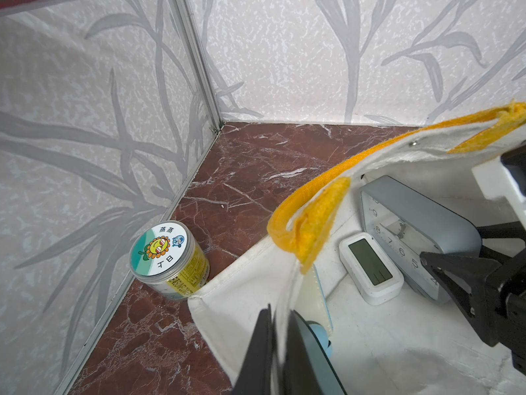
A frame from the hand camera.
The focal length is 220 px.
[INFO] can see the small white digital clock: YES
